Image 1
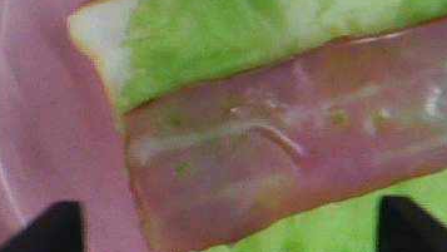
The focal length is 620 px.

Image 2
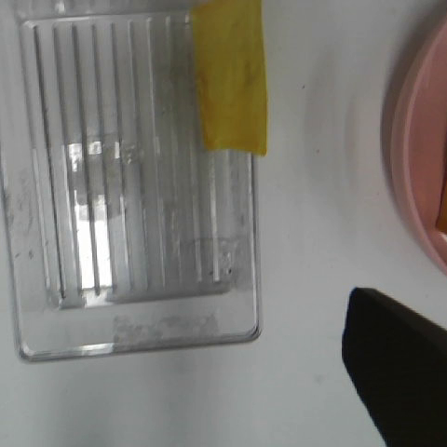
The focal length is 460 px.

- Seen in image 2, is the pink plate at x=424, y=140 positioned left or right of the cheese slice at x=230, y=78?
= right
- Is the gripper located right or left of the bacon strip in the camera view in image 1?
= left
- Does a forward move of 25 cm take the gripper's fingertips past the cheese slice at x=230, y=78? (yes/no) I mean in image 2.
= Yes.
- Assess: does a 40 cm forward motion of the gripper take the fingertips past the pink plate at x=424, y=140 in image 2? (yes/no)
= Yes.
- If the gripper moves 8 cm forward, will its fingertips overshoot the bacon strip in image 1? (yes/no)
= Yes.
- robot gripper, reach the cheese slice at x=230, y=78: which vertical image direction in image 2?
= up
